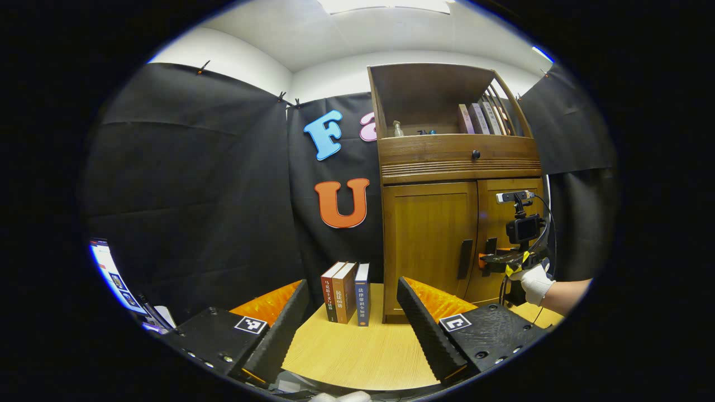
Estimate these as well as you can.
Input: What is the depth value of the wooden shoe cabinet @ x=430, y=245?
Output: 17.7 inches
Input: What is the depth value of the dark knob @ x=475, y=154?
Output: 15.0 inches
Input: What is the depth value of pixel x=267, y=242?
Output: 29.3 inches
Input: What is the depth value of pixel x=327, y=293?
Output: 20.8 inches
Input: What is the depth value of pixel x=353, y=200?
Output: 37.2 inches
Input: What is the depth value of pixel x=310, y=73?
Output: 49.5 inches
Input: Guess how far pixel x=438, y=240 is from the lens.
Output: 17.4 inches
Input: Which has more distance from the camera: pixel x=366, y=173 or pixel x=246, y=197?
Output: pixel x=366, y=173
